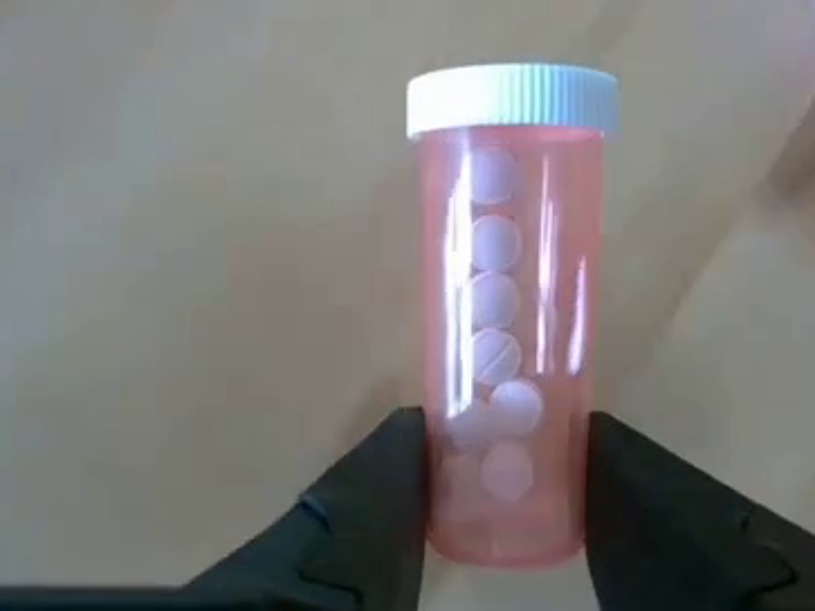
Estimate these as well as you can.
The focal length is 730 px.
Prompt: How wide does the red-pink medicine bottle at pixel x=510, y=122 measure in centimetres? Format: JSON
Response: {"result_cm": 2.3}

Prompt: How long is the red-pink medicine bottle at pixel x=510, y=122 physically in centimetres? Format: JSON
Response: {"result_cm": 6.5}

Prompt: What's the distance from my viewpoint to the red-pink medicine bottle at pixel x=510, y=122 in centimetres? Format: JSON
Response: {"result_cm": 9.0}

